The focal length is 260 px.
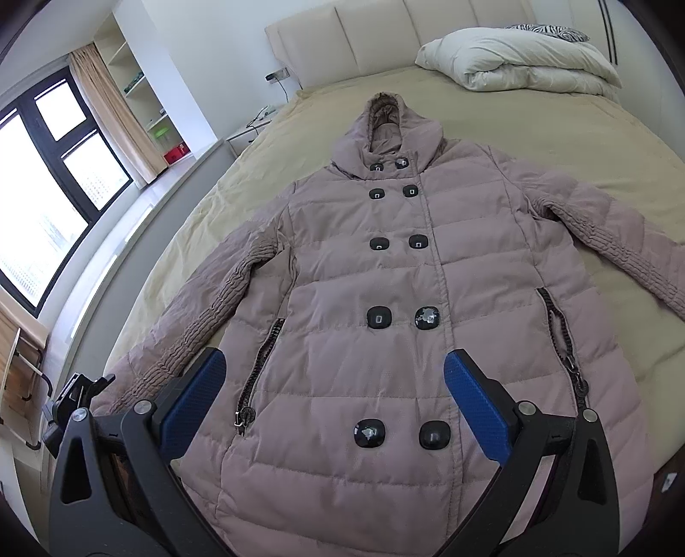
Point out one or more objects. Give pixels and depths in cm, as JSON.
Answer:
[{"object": "flat puffer coat", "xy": [397, 274], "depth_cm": 31.7}]

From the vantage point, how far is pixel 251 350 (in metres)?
0.308

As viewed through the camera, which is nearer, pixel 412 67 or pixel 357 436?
pixel 357 436

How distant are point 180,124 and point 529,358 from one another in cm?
258.9

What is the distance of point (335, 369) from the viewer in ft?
0.827

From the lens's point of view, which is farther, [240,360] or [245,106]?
[245,106]

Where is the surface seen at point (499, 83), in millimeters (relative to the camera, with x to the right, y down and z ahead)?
(680, -804, 700)

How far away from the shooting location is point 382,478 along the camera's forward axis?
16.7 centimetres

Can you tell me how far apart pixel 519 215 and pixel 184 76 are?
232.2cm

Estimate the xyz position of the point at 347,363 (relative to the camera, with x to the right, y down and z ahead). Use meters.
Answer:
(0.013, 0.085, 0.253)

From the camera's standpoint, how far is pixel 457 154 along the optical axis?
0.435 m

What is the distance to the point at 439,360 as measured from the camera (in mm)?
225

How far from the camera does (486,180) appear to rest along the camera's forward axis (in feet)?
1.207

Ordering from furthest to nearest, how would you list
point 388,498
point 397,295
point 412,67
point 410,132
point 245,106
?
point 245,106
point 412,67
point 410,132
point 397,295
point 388,498

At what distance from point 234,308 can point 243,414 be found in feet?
0.550

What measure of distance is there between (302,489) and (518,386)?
0.211 m

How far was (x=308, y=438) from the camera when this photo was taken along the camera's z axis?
0.210 meters

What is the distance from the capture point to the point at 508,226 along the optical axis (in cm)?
30.0
